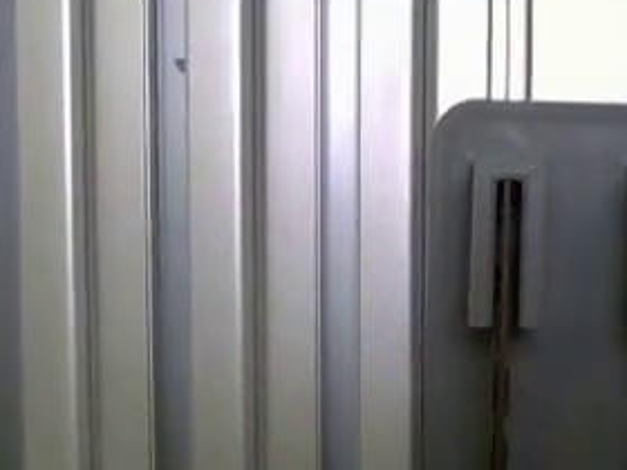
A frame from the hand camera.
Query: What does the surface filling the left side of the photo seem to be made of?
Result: It looks like it is made of metal.
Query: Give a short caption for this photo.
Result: Upright shiny strips beside a slotted grey panel
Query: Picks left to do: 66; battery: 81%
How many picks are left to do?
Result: There are 66 picks left to do.
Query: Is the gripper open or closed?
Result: I can't tell, because no gripper jaws can be clearly made out in the photo.
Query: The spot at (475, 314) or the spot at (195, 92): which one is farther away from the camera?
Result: spot at (195, 92)
